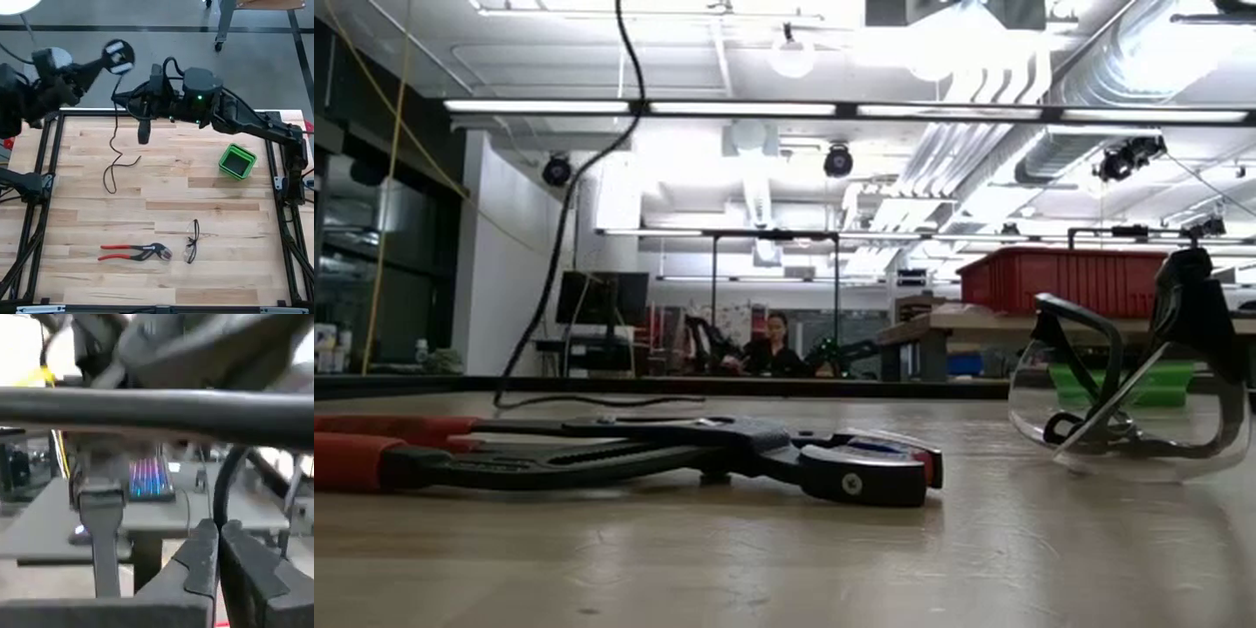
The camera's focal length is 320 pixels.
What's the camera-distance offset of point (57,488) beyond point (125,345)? about 112.5 cm
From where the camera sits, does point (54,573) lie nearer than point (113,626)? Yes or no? no
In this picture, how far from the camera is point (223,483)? about 10.4 cm
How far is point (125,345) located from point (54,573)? about 233.7 cm
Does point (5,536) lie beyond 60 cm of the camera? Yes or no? yes
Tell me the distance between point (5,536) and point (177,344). about 90.7 cm
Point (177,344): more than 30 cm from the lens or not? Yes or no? no
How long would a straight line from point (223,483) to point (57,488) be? about 122.8 cm
